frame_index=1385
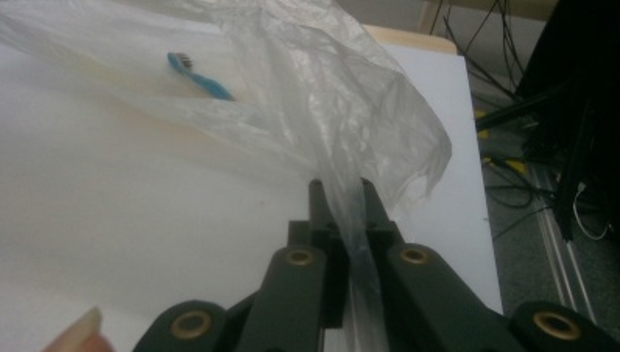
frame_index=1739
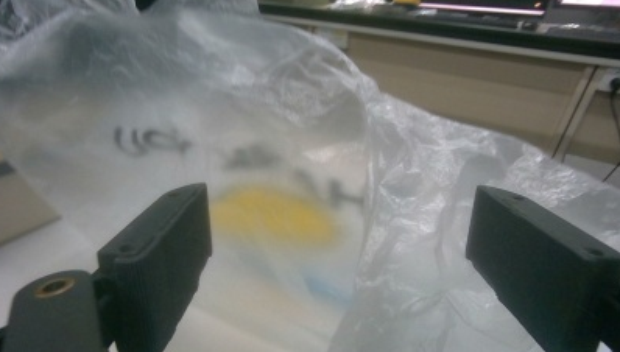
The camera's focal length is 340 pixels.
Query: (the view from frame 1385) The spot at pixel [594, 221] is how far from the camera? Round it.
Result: 114 cm
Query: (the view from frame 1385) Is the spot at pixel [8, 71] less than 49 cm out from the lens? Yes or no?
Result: yes
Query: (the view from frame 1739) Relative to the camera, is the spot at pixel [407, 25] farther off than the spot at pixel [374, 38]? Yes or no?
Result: no
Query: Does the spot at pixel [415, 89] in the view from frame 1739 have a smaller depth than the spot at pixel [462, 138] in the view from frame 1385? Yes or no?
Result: no
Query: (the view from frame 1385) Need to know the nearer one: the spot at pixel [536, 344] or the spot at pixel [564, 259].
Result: the spot at pixel [536, 344]
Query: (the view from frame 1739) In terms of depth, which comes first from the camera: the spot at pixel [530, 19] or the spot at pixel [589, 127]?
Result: the spot at pixel [589, 127]
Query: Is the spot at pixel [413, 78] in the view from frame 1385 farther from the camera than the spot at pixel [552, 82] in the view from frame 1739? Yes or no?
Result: no
